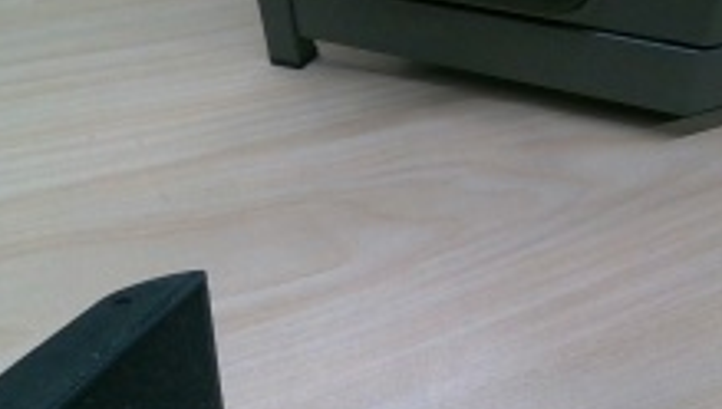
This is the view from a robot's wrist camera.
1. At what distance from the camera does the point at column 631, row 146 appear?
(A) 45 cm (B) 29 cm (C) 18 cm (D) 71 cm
C
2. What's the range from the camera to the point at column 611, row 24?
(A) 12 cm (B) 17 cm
B
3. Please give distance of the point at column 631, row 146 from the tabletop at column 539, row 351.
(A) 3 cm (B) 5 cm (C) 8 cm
C
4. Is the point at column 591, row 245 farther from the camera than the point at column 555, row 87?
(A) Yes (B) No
B
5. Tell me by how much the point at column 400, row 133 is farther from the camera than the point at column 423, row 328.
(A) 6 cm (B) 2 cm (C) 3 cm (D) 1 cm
A
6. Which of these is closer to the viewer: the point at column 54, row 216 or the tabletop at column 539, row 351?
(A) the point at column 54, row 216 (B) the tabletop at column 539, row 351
B
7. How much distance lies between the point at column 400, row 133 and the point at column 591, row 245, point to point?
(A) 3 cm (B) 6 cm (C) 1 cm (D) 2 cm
B
